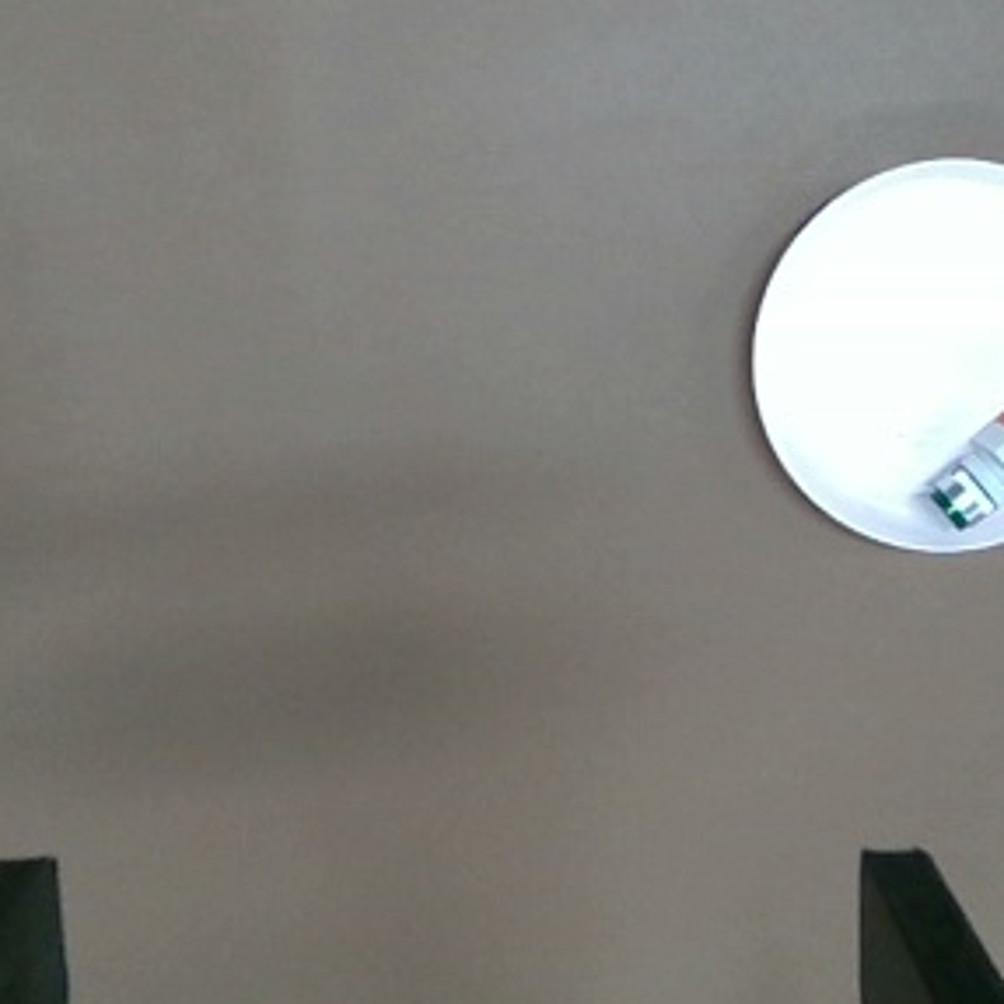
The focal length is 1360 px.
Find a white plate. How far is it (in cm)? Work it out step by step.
Position in the image: (949, 292)
Opposite edges: (949, 162), (949, 550)
Span in pixels = 550 − 162 = 388 px
True span ≈ 18.4 cm
Depth = focal length × true span / span in pixels = 1360 × 18.4 / 388 = 64.5 cm
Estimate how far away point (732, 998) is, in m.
0.689
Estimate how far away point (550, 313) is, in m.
0.649
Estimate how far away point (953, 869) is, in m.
0.680
